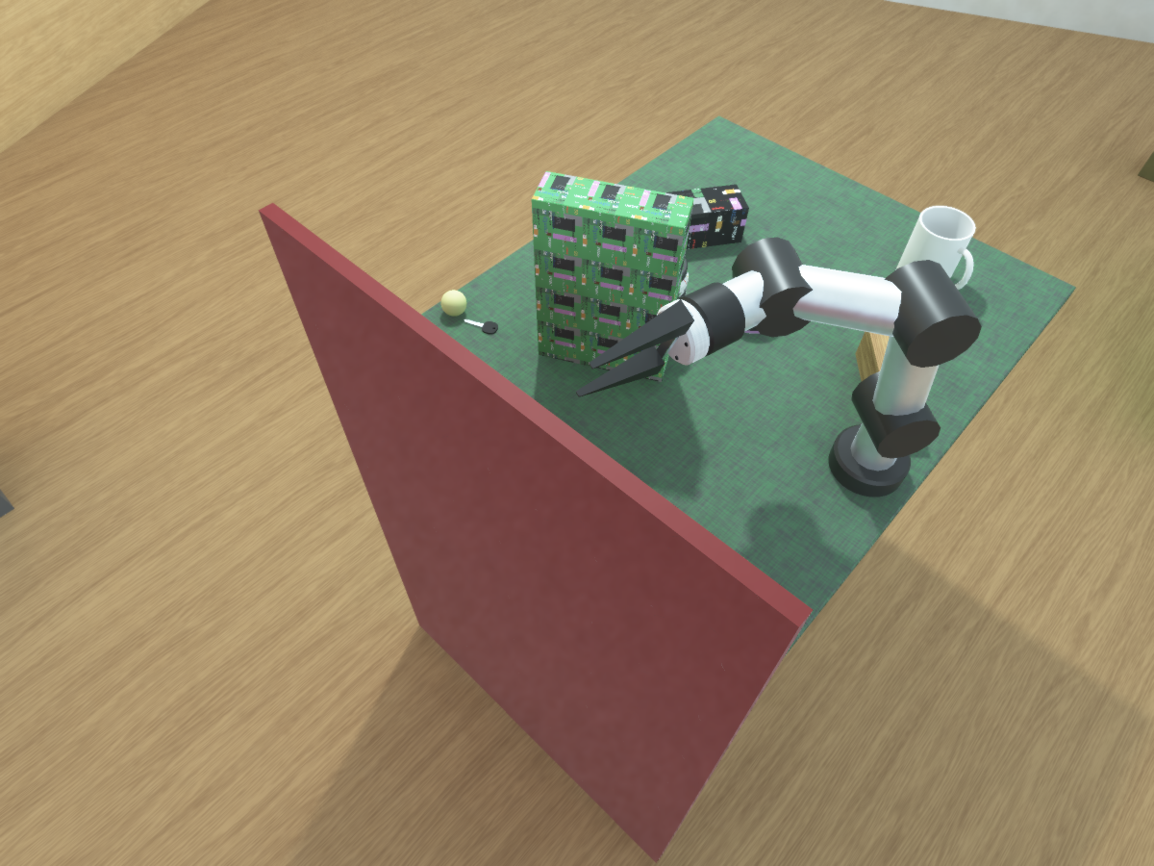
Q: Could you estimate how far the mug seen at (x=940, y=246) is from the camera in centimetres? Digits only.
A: 117.6
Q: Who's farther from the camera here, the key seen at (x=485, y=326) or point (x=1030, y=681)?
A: point (x=1030, y=681)
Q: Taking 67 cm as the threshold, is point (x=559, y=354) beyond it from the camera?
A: Yes.
